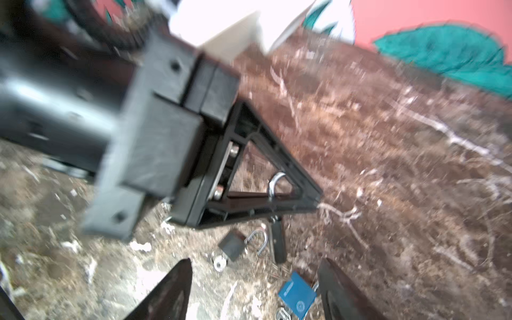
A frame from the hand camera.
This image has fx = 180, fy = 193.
the black padlock located at 232,245 left or right of hand:
left
fingertip plane to the dark bar located at 278,243:
2.4 cm
the black padlock located at 232,245 distance from viewpoint:
24.7 cm
sideways alignment to the dark bar located at 278,243:
right by 1.8 cm
left or right from the fingertips to the blue padlock located at 297,295:
right
